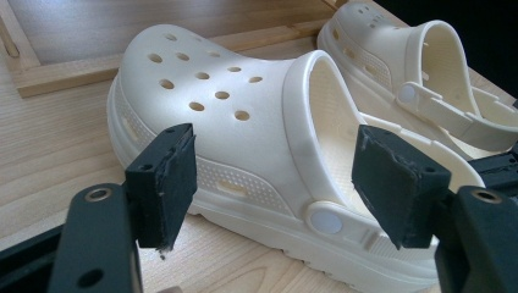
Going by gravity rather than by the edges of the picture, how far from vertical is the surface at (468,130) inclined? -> approximately 7°
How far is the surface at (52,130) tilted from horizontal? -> approximately 0°
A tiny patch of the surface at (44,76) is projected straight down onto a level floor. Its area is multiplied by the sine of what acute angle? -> approximately 87°
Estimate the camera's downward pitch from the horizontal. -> approximately 50°
